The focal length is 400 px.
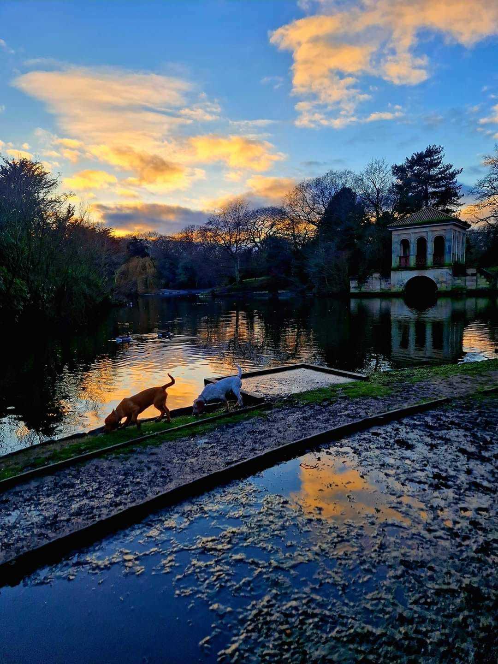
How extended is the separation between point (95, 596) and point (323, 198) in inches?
2847

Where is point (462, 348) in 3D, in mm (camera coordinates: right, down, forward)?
(10064, 772, 18969)

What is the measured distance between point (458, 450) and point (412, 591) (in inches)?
138

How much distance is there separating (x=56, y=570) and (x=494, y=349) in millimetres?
18913

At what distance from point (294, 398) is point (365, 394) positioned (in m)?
1.78

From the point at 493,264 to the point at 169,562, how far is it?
208 ft

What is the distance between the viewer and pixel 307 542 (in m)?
4.31

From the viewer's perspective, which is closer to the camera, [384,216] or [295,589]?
[295,589]

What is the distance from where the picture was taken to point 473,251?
5872cm

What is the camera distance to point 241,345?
22.7 metres

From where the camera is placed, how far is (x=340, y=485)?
5.51 metres

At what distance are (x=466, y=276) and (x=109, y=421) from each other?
175ft

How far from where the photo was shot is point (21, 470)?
6348mm

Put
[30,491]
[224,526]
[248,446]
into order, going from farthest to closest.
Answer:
[248,446] → [30,491] → [224,526]

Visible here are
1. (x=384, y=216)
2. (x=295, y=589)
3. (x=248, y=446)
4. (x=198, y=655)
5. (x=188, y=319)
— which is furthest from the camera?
(x=384, y=216)

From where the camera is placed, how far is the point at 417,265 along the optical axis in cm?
5481

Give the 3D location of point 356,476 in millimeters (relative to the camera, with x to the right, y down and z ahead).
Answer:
(1535, 2063, 5754)

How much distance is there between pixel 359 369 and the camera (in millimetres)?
15688

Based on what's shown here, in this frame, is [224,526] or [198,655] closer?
[198,655]

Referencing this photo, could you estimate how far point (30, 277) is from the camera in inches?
998

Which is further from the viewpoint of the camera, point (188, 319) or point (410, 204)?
point (410, 204)

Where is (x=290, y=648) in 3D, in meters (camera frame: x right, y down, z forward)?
(0.31, 2.41, 3.06)

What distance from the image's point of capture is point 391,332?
80.8ft
